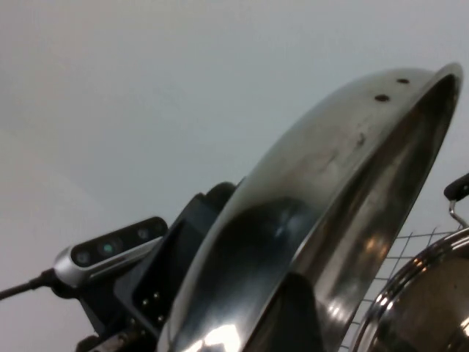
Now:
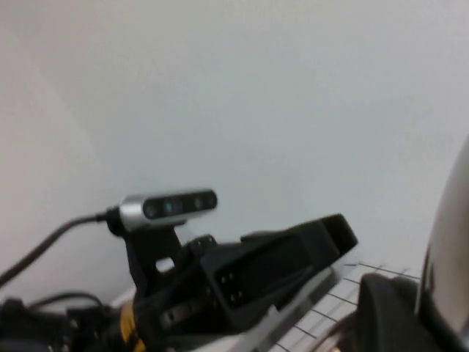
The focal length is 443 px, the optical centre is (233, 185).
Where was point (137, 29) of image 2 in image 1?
[105, 96]
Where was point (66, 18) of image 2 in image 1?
[43, 110]
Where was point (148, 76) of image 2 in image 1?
[131, 133]
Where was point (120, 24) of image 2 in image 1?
[89, 97]
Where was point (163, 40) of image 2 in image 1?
[131, 96]
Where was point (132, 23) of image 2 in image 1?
[99, 92]
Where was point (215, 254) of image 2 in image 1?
moved
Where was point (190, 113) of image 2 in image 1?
[181, 152]
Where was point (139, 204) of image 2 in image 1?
moved
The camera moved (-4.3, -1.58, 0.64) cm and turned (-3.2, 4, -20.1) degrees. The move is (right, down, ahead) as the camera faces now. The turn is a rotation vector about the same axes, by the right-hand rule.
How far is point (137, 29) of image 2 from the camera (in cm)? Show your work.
In image 1: (105, 96)
Lens distortion: small
Without the rotation = (105, 96) rotated by (3.2, -4, 20.1) degrees = (114, 23)
Disparity in x = 114 - 137 = -23 px
Pixels from centre = 114 - 233 = -119 px
Depth = (focal length * move right - pixels from centre * move ahead) / disparity = (443 * (-4.3) - (-119) * 0.64) / (-23) = (-1904.9 - (-76.16)) / (-23) = -1828.74 / (-23) = 79.5 cm
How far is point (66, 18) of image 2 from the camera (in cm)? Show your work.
In image 1: (43, 110)
Lens distortion: small
Without the rotation = (43, 110) rotated by (3.2, -4, 20.1) degrees = (47, 13)
Disparity in x = 47 - 66 = -19 px
Pixels from centre = 47 - 233 = -186 px
Depth = (focal length * move right - pixels from centre * move ahead) / disparity = (443 * (-4.3) - (-186) * 0.64) / (-19) = (-1904.9 - (-119.04)) / (-19) = -1785.86 / (-19) = 94.0 cm
